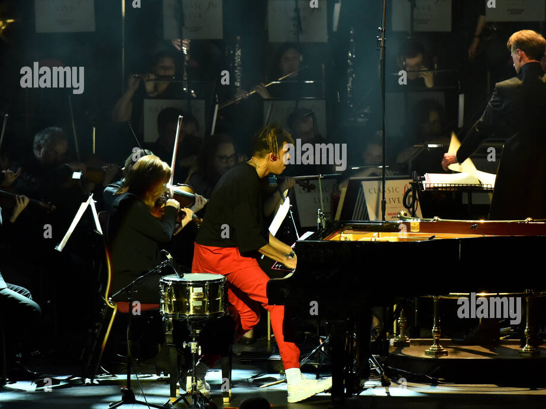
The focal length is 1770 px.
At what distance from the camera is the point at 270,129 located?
10.5 m

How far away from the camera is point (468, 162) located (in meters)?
11.6

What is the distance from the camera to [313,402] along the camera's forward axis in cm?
1004

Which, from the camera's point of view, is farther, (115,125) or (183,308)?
(115,125)

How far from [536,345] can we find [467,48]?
492 cm

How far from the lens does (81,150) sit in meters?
15.3

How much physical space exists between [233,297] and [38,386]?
1.35m

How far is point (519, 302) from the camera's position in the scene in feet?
37.7

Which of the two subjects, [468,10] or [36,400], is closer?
[36,400]

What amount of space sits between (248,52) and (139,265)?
209 inches

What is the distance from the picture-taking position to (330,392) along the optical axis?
1037 cm

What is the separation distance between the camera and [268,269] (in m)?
11.9

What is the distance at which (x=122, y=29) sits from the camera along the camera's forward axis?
1579 centimetres

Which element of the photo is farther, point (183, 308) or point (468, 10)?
point (468, 10)

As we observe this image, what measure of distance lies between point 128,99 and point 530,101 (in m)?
4.65

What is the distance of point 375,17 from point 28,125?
321 centimetres

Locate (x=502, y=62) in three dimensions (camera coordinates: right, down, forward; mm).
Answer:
(1986, -1226, 15272)

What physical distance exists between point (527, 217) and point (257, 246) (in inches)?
83.5

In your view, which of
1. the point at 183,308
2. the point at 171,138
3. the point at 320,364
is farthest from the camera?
the point at 171,138

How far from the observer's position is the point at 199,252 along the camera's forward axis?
10.7m

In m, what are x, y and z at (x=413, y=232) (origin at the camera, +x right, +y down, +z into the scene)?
(0.85, 0.17, 10.74)

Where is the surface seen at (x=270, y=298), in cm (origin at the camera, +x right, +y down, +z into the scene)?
(-1, 49, 920)

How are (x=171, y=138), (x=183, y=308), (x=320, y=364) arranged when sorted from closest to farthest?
(x=183, y=308) → (x=320, y=364) → (x=171, y=138)
